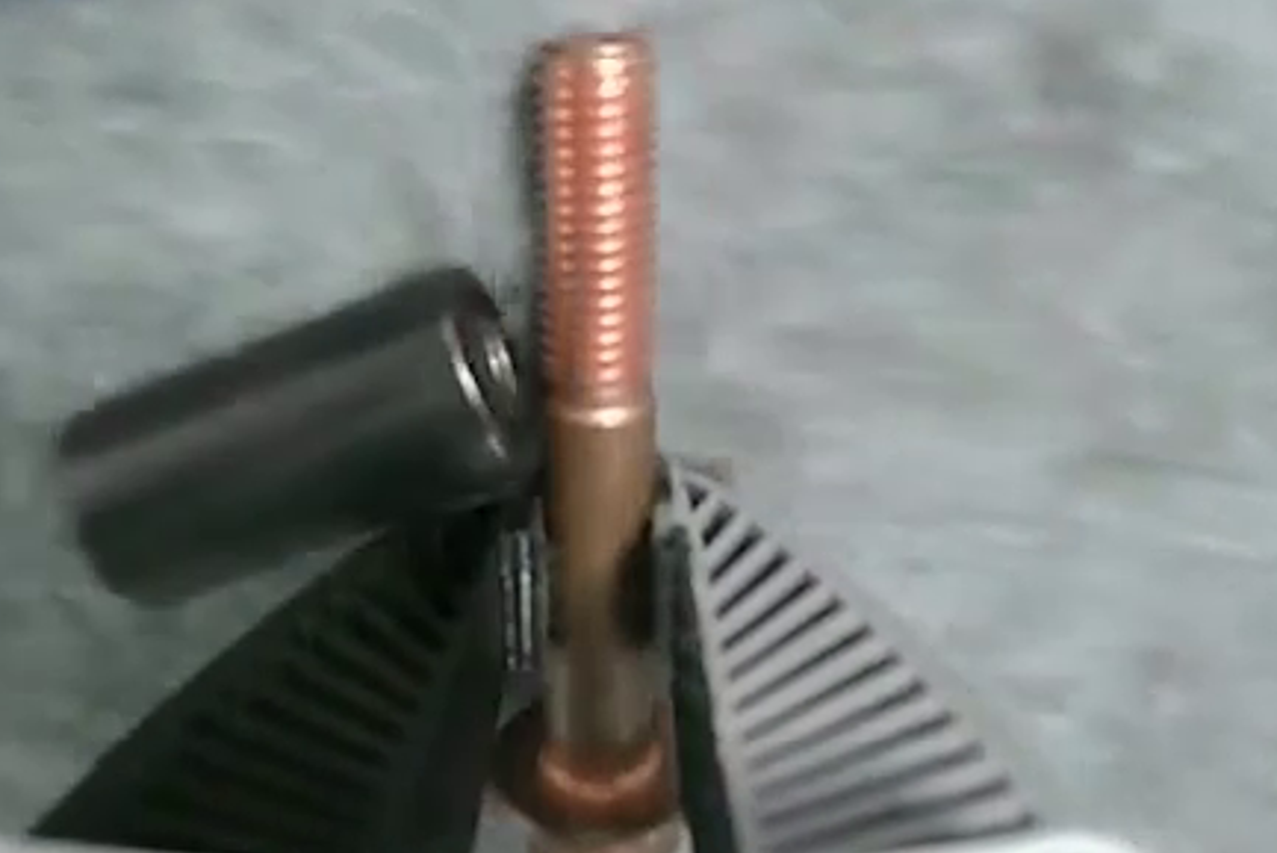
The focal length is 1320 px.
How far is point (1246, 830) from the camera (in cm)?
13.7
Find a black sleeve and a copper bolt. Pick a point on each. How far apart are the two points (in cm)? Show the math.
Black sleeve: at (293, 435), depth ≈ 11.3 cm
Copper bolt: at (591, 302), depth ≈ 10.9 cm
Difference in the image plane ≈ 2.8 cm
Depth difference = 11.3 − 10.9 = 0.4 cm
Total distance = √(difference in the image plane² + depth difference²) = √(2.8² + 0.4²) = 2.8 cm
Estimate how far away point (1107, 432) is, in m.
0.117
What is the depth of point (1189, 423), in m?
0.118
